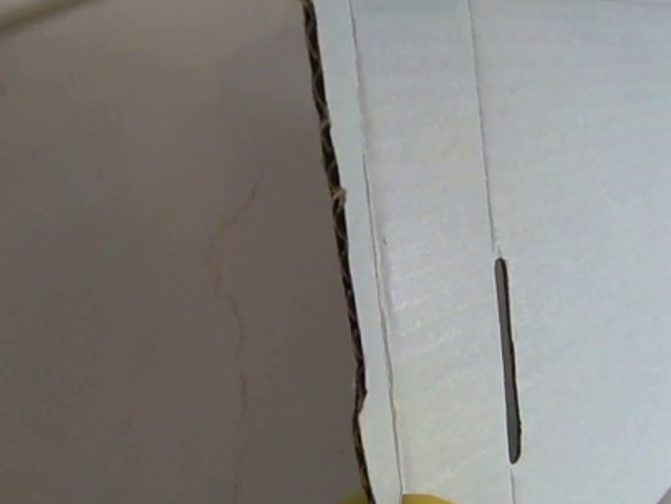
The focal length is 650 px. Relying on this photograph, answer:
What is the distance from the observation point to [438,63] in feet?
0.32

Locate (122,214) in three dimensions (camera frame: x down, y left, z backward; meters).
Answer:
(-0.019, 0.108, -0.339)

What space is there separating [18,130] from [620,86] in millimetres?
344

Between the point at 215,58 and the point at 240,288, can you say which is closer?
the point at 240,288

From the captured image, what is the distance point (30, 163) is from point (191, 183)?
8.8 centimetres

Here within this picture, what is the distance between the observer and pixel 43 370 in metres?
0.28

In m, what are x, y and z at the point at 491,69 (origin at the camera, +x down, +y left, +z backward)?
(-0.030, -0.026, -0.107)

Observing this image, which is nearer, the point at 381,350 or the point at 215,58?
the point at 381,350

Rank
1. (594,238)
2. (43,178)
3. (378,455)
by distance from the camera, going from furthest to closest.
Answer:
(43,178)
(594,238)
(378,455)

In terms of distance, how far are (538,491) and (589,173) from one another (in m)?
0.07

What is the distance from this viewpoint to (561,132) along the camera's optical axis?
0.12 m

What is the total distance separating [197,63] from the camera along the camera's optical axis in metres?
0.44

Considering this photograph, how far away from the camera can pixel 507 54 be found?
0.11 meters

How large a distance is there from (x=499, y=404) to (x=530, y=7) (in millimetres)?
71

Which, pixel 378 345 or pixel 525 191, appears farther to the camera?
pixel 525 191

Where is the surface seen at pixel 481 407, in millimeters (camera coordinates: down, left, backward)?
(27, -25, -107)

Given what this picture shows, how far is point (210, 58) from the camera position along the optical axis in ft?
1.45

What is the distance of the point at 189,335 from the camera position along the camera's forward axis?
0.946 feet

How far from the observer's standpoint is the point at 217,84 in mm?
421

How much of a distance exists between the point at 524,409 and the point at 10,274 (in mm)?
268

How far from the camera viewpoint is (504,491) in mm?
113

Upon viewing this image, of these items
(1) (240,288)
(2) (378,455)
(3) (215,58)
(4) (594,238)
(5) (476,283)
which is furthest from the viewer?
(3) (215,58)

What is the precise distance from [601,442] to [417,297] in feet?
0.26
